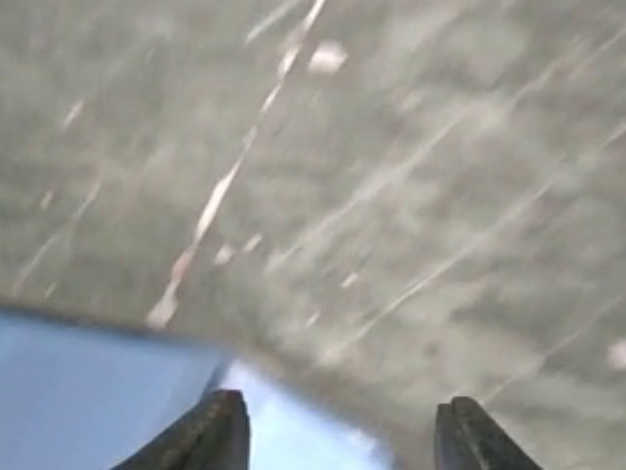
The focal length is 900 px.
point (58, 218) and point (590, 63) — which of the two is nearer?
point (590, 63)

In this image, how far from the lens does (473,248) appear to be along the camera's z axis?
0.239 m

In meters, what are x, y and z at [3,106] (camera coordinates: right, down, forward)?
(-0.088, -0.036, 0.266)

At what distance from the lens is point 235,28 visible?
253 mm

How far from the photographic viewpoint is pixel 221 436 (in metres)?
0.128

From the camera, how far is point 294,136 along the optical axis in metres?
0.249

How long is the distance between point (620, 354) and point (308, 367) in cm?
8.4

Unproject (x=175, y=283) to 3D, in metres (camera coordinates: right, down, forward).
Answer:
(-0.038, 0.014, 0.255)

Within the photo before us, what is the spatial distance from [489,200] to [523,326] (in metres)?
0.035

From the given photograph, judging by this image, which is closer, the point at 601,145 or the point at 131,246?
the point at 601,145

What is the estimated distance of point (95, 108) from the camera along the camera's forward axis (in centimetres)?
26.1

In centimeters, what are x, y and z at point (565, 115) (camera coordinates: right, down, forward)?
(6.6, -3.1, 23.5)

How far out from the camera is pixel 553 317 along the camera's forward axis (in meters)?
0.235

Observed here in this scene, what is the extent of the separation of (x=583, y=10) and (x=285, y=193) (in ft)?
0.303

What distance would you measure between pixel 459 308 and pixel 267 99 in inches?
3.04

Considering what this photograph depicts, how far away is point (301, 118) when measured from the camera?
0.249 m

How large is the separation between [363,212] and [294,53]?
47 mm

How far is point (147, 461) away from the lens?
112 mm

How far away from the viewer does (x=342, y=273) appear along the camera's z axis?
0.807ft

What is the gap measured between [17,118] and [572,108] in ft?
0.508

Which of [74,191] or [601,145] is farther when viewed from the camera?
[74,191]
